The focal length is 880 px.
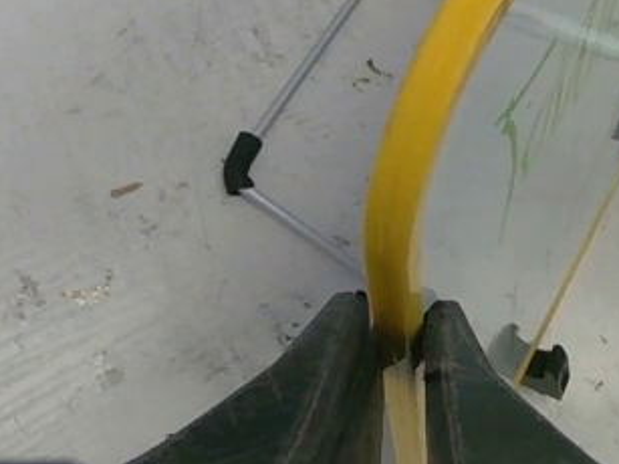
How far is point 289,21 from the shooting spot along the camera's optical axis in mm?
394

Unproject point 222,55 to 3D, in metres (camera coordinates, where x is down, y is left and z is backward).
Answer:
(-0.075, 0.035, -0.379)

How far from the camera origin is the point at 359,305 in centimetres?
13.8

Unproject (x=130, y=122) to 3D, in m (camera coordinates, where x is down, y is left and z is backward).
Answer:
(-0.044, 0.069, -0.358)

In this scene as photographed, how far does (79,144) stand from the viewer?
350 mm

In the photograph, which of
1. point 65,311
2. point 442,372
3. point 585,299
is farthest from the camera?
point 585,299

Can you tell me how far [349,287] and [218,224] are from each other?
60 mm

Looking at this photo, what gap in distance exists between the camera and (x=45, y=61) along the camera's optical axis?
35.4cm

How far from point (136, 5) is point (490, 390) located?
310 mm

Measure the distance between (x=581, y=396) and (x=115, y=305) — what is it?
210mm

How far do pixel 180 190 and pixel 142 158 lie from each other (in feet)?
0.063

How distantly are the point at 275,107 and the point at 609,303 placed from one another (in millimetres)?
186

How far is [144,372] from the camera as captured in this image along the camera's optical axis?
33.6 cm

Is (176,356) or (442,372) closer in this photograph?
(442,372)

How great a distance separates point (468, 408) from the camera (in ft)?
0.306

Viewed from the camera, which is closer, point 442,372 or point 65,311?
point 442,372

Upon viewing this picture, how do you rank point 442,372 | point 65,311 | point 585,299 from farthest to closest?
point 585,299 > point 65,311 > point 442,372

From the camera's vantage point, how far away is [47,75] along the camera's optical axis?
35.3 cm

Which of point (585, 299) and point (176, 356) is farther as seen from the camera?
point (585, 299)

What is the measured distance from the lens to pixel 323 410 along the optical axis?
0.095 meters

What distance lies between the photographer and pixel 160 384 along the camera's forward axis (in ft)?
1.104

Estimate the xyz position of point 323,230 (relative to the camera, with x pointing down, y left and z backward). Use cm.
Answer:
(-0.1, -0.7, -37.3)

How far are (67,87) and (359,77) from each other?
12.5cm
